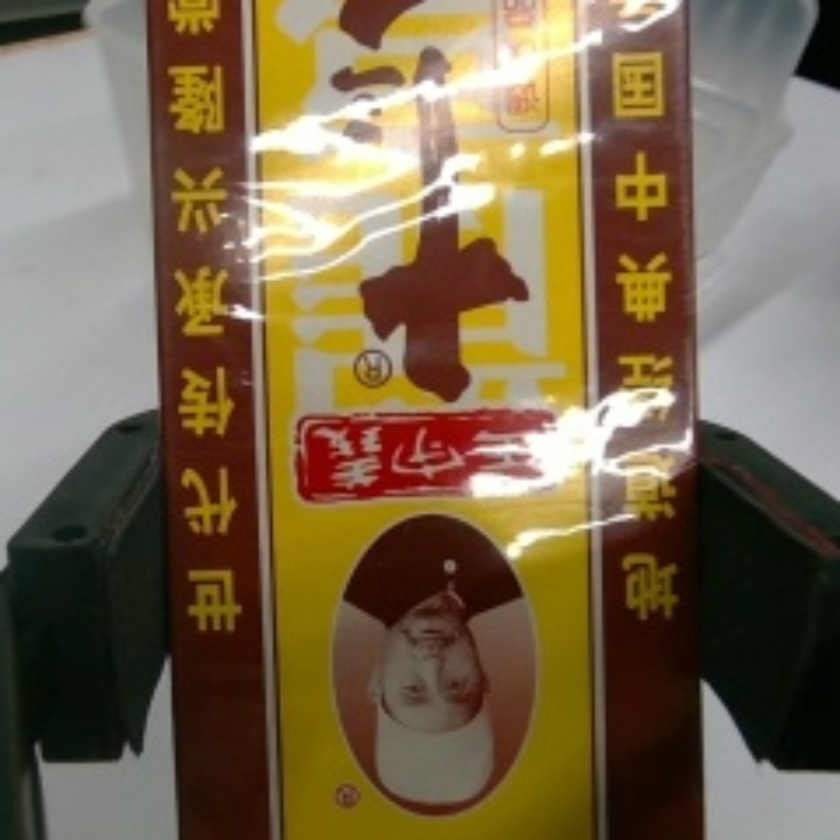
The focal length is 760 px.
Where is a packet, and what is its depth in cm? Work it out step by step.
Pixel: (421, 180)
Opposite edges: (163, 423), (695, 416)
Apparent size = √((695 - 163)² + (423 - 416)²) = 532 px
Actual size ≈ 5.9 cm
Distance from the camera = focal length · actual size / apparent size = 760 · 5.9 / 532 = 8.4 cm
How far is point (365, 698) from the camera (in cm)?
8.4
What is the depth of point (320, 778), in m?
0.08
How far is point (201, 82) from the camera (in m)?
0.08
